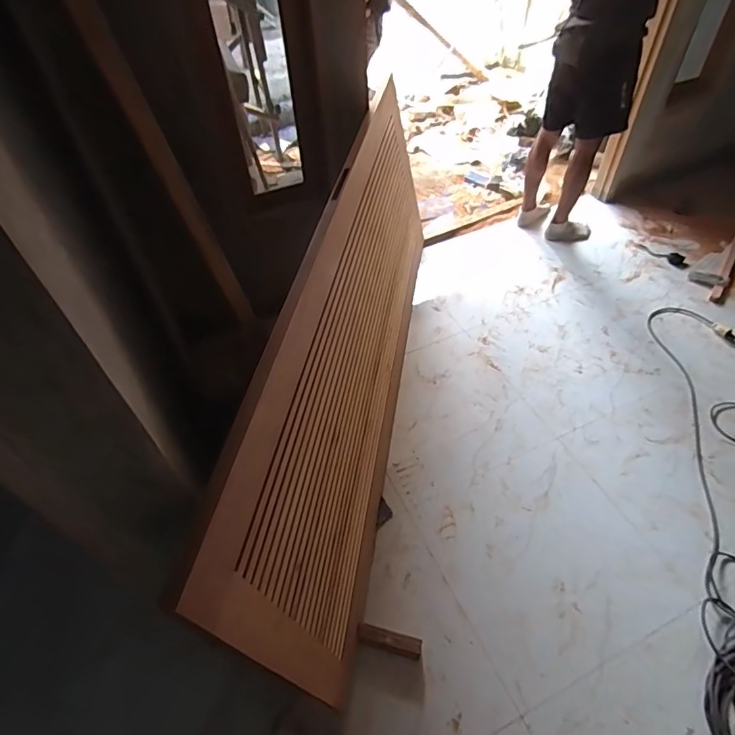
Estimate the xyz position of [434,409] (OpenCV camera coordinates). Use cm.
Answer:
(23.7, 14.7, 169.9)

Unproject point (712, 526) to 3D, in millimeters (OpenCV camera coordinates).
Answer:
(985, 455, 1378)

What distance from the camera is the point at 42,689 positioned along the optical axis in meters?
1.25

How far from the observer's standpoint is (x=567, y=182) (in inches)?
79.71

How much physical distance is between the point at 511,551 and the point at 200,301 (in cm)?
119.2

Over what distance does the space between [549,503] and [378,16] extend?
2.38m

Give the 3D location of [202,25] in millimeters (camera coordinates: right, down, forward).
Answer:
(-460, -954, 1350)

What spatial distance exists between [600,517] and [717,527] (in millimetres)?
318

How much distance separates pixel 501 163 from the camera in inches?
103.27

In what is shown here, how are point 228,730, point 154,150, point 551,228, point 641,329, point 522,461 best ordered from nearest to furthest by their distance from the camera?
1. point 154,150
2. point 228,730
3. point 522,461
4. point 641,329
5. point 551,228

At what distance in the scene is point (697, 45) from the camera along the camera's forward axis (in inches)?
77.70

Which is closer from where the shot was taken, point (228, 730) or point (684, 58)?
point (228, 730)

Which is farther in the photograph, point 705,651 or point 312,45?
point 312,45

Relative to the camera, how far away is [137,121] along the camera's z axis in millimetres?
698

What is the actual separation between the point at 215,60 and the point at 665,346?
5.902 feet

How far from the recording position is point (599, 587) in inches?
51.03

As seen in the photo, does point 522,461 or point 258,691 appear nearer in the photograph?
point 258,691

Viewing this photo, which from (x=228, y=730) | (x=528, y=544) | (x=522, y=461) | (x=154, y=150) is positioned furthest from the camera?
(x=522, y=461)

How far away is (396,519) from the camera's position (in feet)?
4.72

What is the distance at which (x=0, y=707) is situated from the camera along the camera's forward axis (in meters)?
1.19

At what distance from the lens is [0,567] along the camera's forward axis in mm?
1196

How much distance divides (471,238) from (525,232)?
249 mm

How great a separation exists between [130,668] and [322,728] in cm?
80.4
